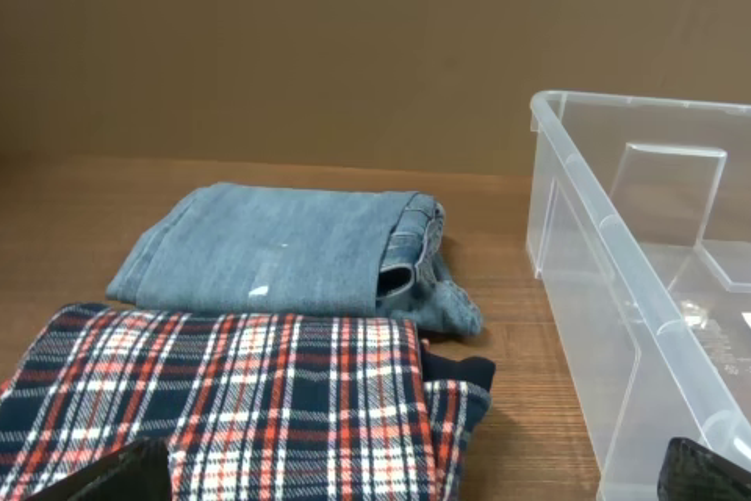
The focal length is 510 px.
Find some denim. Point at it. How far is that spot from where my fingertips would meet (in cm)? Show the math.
Where the fingertips would meet: at (414, 463), depth ≈ 9.5 cm
Denim: at (318, 252), depth ≈ 36.3 cm
Ahead = object depth - fingertip depth = 36.3 - 9.5 = 26.8 cm
Right of the fingertips ≈ -7.1 cm
Down from the fingertips ≈ -5.5 cm
Distance = √(ahead² + right² + down²) = √(26.8² + (-7.1)² + (-5.5)²) = 28.3 cm
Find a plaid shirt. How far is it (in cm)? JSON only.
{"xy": [280, 398], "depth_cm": 25.5}
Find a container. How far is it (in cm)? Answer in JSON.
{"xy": [722, 212], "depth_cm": 47.9}
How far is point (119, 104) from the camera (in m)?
0.568
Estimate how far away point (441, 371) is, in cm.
28.0
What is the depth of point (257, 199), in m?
0.438
